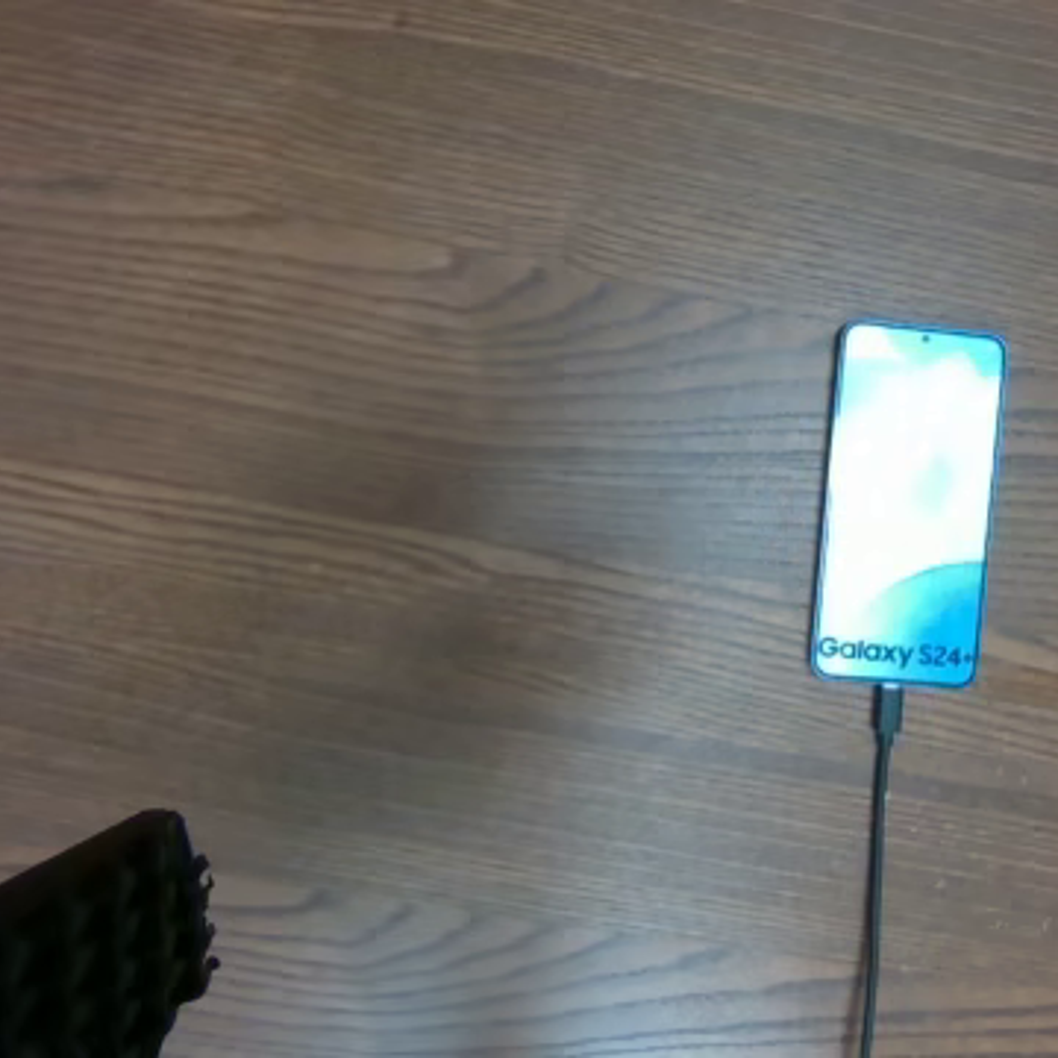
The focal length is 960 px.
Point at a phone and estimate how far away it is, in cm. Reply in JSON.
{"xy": [915, 421], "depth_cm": 42.1}
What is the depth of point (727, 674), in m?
0.424
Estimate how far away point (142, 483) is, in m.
0.402
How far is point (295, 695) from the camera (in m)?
0.409
